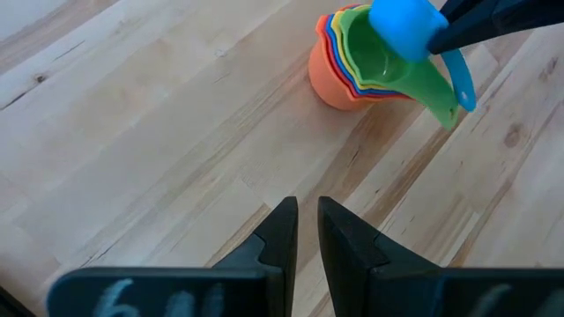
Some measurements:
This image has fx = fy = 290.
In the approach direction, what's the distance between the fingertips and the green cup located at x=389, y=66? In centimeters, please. Roughly 16.1 cm.
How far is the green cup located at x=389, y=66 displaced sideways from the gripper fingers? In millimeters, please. 80 mm to the right.
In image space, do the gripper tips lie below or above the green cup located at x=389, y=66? Below.
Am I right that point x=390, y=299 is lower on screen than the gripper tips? Yes.
